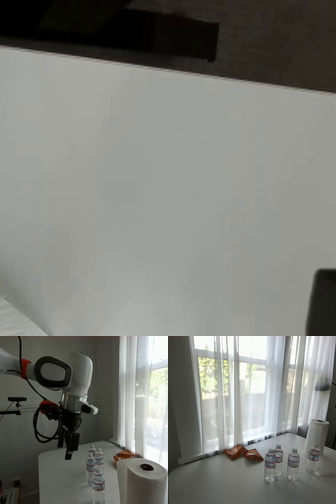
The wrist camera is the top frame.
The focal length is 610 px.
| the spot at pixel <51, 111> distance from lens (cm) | 49 |
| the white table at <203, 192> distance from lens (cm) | 53 |
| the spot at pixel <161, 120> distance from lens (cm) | 52 |
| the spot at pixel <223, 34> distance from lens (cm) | 144 |
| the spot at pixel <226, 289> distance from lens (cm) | 53 |
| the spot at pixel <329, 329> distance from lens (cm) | 16 |
